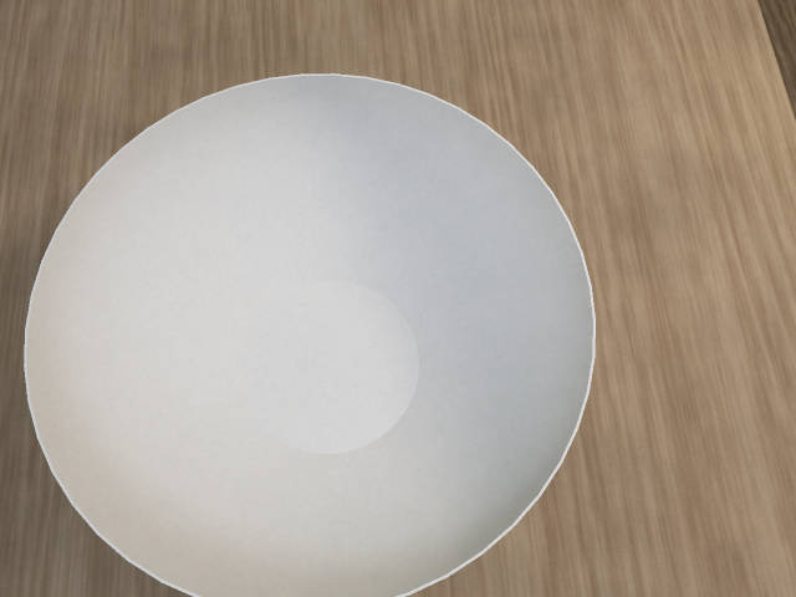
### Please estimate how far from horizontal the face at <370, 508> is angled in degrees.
about 38°

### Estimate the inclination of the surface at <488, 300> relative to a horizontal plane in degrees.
about 44°

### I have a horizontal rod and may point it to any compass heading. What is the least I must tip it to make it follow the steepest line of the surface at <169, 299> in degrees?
about 43°

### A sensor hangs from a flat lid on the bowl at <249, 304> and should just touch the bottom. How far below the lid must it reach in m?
about 0.09 m

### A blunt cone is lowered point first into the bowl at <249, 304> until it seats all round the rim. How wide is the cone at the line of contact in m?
about 0.25 m

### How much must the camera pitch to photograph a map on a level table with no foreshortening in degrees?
about 21°

